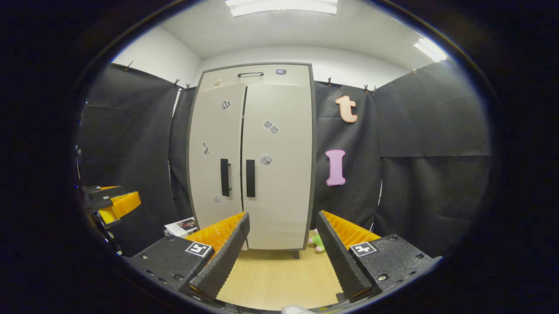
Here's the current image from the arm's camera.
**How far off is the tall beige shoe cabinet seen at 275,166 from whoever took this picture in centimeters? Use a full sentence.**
Looking through the camera, the tall beige shoe cabinet seen at 275,166 is about 49.3 cm away.

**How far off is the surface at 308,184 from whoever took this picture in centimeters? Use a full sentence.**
Looking through the camera, the surface at 308,184 is about 51.6 cm away.

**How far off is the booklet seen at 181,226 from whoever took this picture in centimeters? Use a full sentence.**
Looking through the camera, the booklet seen at 181,226 is about 61.0 cm away.

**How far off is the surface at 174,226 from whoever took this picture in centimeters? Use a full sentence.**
Looking through the camera, the surface at 174,226 is about 57.3 cm away.

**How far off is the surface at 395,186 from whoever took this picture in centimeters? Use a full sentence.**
Looking through the camera, the surface at 395,186 is about 85.4 cm away.

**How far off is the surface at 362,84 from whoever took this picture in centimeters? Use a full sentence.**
Looking through the camera, the surface at 362,84 is about 108.5 cm away.

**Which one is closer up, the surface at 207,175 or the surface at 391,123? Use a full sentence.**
Comparing the surface at 207,175 with the surface at 391,123, the nearer to the camera is the surface at 207,175.

